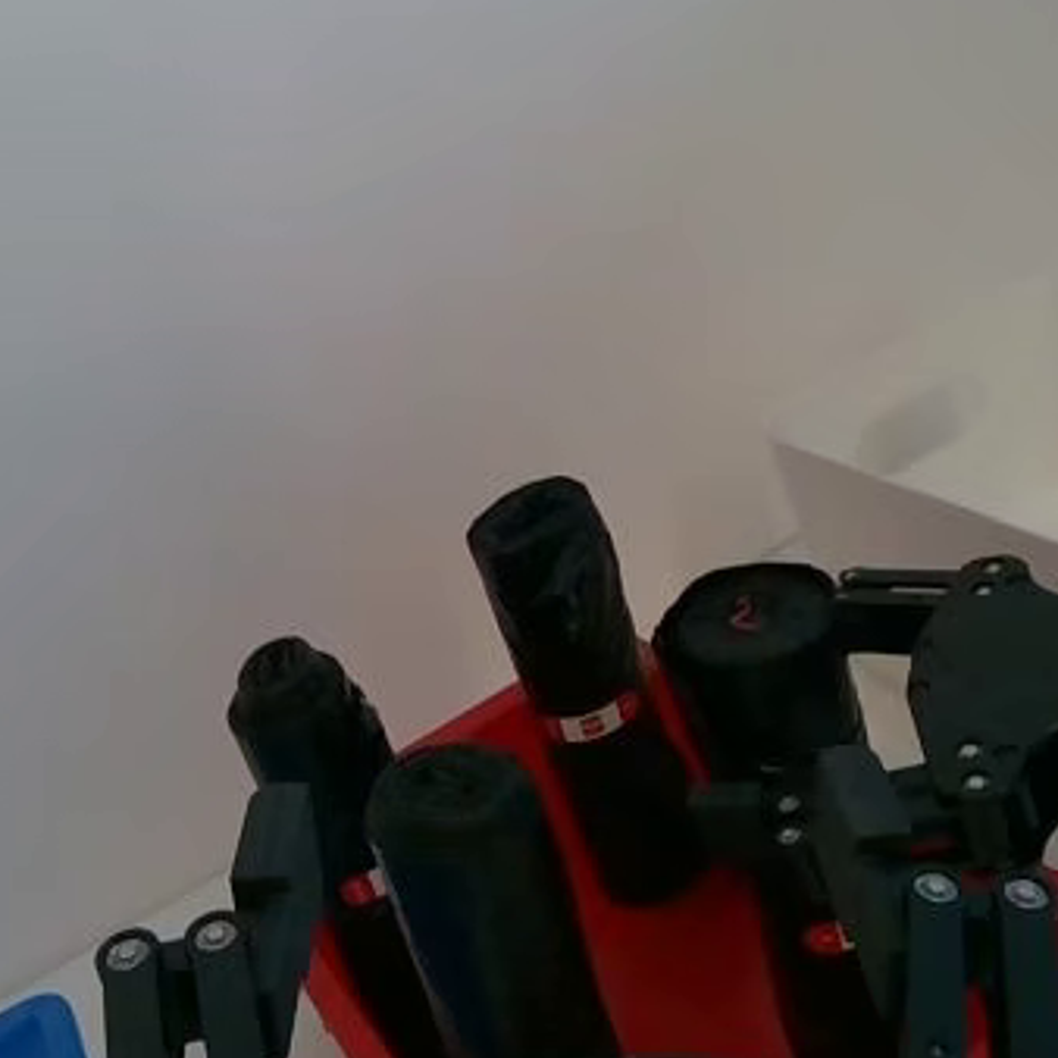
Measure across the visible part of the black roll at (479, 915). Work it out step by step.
Real size ~ 3.8 cm
Edges: (410, 940), (566, 885)
Apparent size = sqrt((566 - 410)**2 + (940 - 885)**2) = 165 px
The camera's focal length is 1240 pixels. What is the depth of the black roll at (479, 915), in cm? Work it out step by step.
Distance = focal length * real size / apparent size = 1240 * 3.8 / 165 = 28.6 cm
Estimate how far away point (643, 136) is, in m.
0.579
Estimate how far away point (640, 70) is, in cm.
57.2
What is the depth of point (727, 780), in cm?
31.6
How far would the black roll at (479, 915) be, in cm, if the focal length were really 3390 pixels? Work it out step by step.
Distance = focal length * real size / apparent size = 3390 * 3.8 / 165 = 78.1 cm
